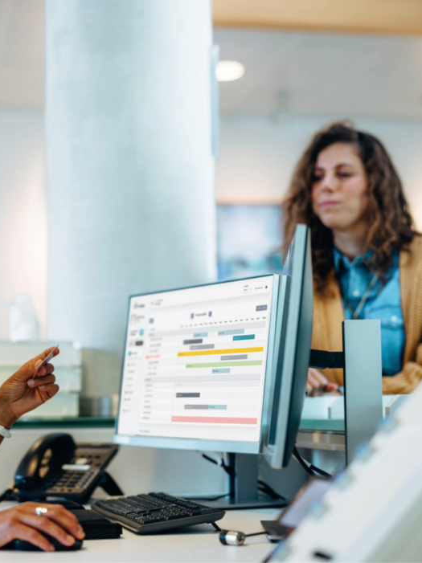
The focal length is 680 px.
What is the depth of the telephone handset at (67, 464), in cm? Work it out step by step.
Opposite edges: (14, 487), (120, 491)
Real size ≈ 24.6 cm
Size in the image = sqrt((120 - 14)^2 + (491 - 487)^2) = 106 px
Distance from the camera = focal length * real size / size in the image = 680 * 24.6 / 106 = 157.8 cm
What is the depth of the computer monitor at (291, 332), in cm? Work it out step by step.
Opposite edges: (306, 226), (279, 468)
Real size ≈ 37.5 cm
Size in the image = sqrt((306 - 279)^2 + (468 - 226)^2) = 244 px
Distance from the camera = focal length * real size / size in the image = 680 * 37.5 / 244 = 104.5 cm
